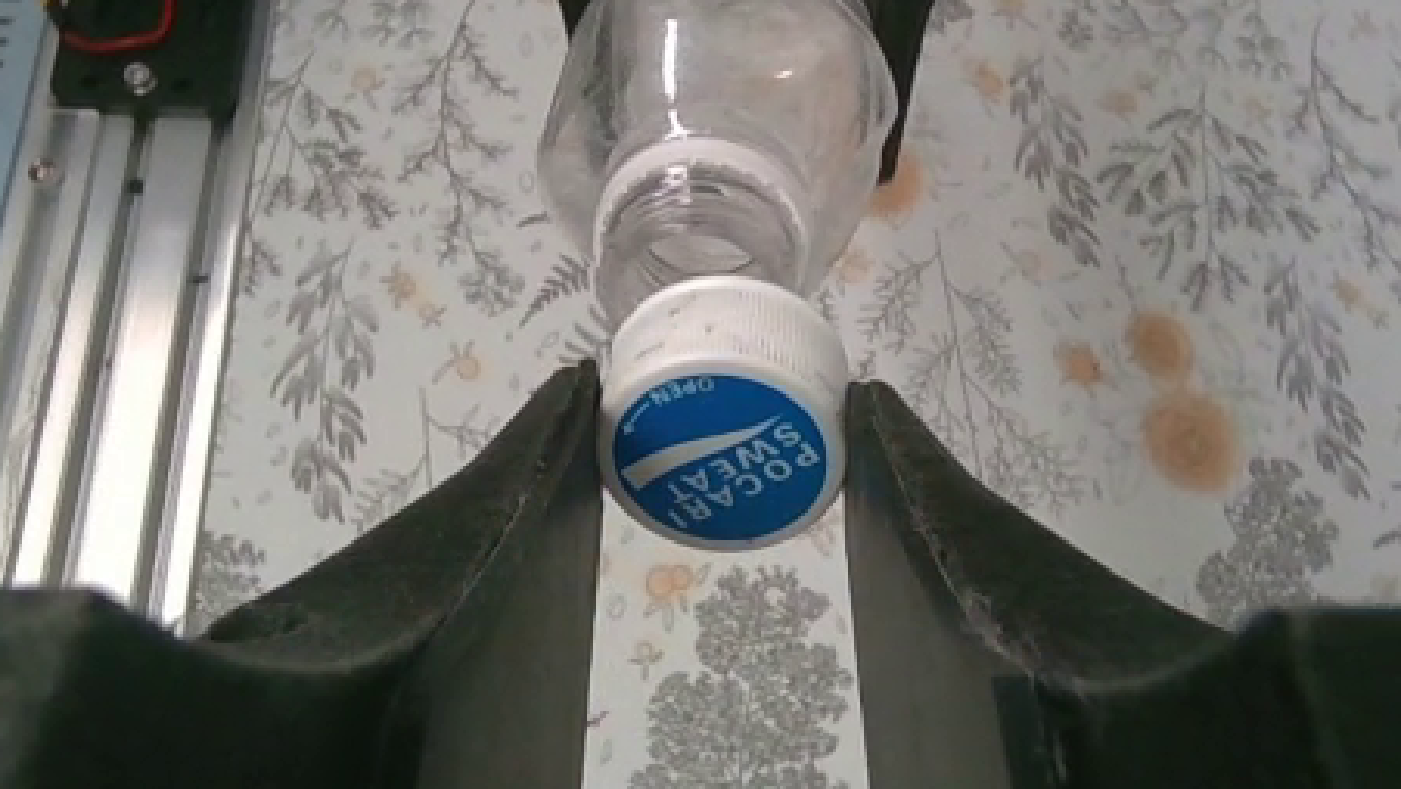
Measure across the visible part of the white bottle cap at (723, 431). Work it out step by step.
Actual span ≈ 3.2 cm
Edges: (723, 278), (723, 548)
Span in pixels = 548 - 278 = 270 px
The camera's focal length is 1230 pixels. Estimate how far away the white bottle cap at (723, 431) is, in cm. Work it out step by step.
Distance from the camera = focal length * actual span / span in pixels = 1230 * 3.2 / 270 = 14.6 cm
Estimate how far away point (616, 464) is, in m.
0.140
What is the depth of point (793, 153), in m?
0.188
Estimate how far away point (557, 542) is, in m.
0.107
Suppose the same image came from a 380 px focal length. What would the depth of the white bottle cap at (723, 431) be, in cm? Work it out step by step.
Distance from the camera = focal length * actual span / span in pixels = 380 * 3.2 / 270 = 4.5 cm
